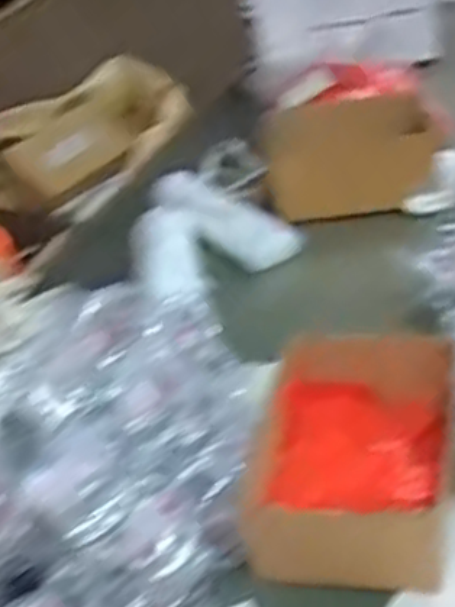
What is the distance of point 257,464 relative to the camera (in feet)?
2.426

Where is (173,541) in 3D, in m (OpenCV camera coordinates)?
(-0.039, 0.170, 0.660)

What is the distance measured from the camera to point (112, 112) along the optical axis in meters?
1.791

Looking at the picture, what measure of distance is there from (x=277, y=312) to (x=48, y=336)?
1.125 feet

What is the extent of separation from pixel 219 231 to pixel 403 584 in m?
0.504

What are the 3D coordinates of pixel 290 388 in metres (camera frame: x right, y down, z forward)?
(0.053, 0.072, 0.777)

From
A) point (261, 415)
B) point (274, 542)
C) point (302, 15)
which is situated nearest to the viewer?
point (274, 542)

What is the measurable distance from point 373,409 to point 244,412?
0.373 feet

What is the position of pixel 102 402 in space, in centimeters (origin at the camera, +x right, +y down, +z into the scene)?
(-9.6, 7.7, 72.3)

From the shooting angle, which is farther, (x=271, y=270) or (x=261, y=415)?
(x=271, y=270)

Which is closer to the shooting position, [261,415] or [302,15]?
[261,415]

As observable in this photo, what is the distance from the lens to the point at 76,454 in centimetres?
67.3

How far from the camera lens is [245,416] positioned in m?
0.765

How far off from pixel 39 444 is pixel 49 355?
7.1cm

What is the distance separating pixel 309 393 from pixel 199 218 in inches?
13.51

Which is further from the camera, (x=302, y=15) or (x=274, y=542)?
(x=302, y=15)

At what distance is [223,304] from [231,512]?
1.145 feet

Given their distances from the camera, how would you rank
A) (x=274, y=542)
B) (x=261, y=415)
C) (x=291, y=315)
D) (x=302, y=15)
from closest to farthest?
(x=274, y=542), (x=261, y=415), (x=291, y=315), (x=302, y=15)

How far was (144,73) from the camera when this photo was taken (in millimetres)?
1819

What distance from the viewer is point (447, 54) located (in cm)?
141.3

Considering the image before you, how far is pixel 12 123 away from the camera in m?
1.741

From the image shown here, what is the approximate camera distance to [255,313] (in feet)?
3.416

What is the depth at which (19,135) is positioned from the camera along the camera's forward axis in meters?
1.736
